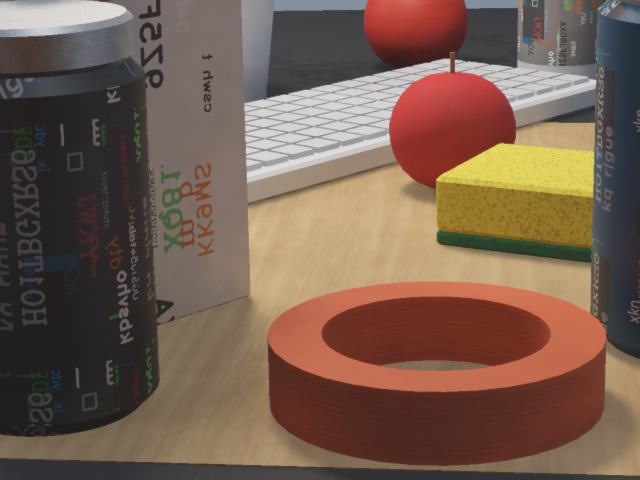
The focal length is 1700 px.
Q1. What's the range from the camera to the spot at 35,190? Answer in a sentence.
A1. From where the picture was taken, the spot at 35,190 is about 518 millimeters away.

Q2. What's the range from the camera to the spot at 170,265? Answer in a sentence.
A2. From where the picture was taken, the spot at 170,265 is about 649 millimeters away.

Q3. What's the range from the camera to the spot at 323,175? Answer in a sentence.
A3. From where the picture was taken, the spot at 323,175 is about 857 millimeters away.

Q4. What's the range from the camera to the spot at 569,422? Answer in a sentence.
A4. From where the picture was taken, the spot at 569,422 is about 530 millimeters away.

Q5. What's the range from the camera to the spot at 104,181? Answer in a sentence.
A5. From where the picture was taken, the spot at 104,181 is about 527 millimeters away.

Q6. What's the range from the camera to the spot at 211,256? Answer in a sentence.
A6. From where the picture was taken, the spot at 211,256 is about 664 millimeters away.

